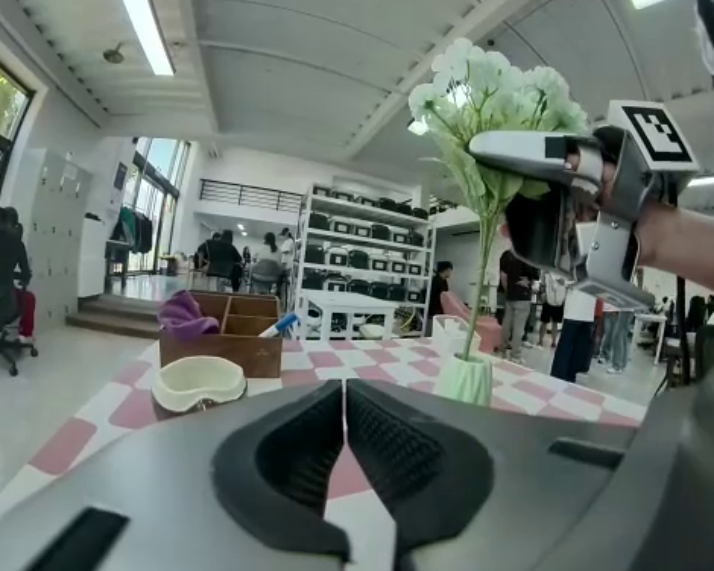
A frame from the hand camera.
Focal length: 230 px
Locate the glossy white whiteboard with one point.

no glossy white whiteboard in view

